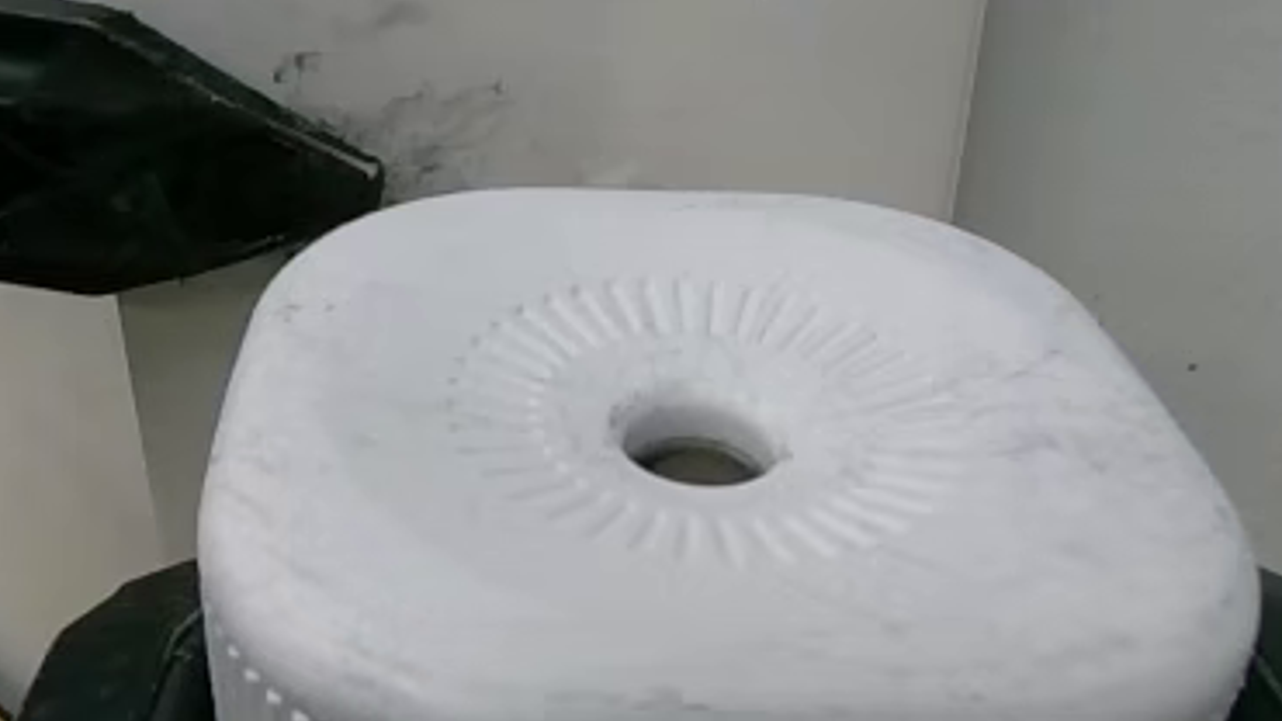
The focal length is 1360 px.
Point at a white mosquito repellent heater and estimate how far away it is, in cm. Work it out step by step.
Position in the image: (732, 608)
Endpoints: (220, 703), (1228, 703)
Size in the image = 1228 - 220 = 1008 px
Actual size ≈ 5.0 cm
Distance from the camera = focal length × actual size / size in the image = 1360 × 5.0 / 1008 = 6.7 cm
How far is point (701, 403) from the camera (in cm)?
8.2
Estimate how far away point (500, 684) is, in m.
0.06
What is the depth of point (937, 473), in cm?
7.4
